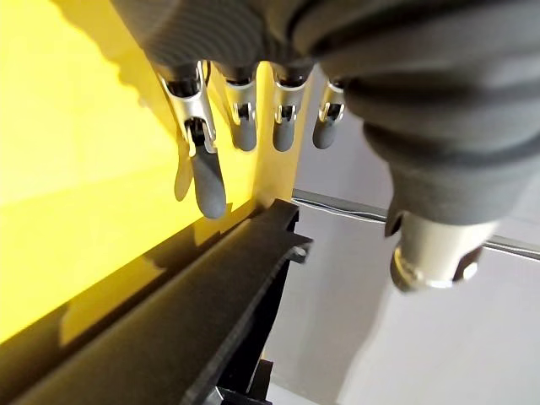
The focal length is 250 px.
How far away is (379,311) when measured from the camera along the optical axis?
0.762m

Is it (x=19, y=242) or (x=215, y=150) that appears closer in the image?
(x=19, y=242)

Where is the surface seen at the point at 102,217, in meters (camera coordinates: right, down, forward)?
(-0.064, 0.003, 0.093)

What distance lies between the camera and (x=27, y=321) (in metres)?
0.078

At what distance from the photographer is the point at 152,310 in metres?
0.106

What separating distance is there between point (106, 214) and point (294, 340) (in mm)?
941

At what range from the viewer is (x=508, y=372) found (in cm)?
72.4

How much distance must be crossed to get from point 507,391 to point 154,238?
1108mm

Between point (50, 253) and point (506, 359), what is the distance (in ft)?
3.406

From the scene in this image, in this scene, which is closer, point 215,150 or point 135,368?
point 135,368

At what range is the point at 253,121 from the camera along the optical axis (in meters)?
0.154

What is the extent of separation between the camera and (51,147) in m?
0.071

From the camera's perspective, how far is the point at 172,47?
67 millimetres

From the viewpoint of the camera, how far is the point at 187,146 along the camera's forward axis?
0.122 metres

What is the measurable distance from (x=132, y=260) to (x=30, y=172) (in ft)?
0.177

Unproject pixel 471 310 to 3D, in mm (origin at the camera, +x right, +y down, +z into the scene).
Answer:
(517, 276, 685)

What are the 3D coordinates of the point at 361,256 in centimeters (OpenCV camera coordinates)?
(23.1, 13.2, 70.9)

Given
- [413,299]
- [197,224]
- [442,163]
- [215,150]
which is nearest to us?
[442,163]

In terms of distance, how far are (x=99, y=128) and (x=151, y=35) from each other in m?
0.037

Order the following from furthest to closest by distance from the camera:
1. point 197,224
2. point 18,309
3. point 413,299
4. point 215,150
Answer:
point 413,299, point 197,224, point 215,150, point 18,309

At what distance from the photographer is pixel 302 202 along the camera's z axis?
0.685 metres

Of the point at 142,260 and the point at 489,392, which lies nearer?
the point at 142,260

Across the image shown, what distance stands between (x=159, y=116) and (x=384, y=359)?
977 millimetres
